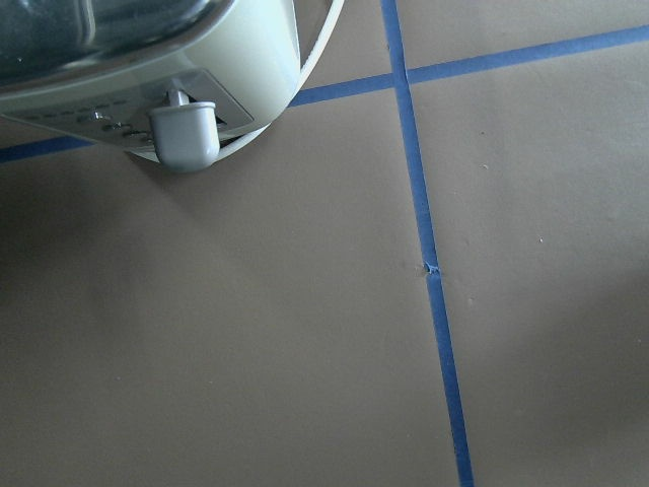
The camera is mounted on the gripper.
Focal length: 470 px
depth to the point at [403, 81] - 323 millimeters
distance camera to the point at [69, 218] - 339 millimeters
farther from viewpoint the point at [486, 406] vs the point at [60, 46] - the point at [486, 406]
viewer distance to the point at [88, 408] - 347 millimeters
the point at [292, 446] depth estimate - 342 millimeters
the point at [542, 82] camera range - 319 millimeters
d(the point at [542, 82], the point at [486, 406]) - 227 millimeters
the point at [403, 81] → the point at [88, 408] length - 326 millimeters
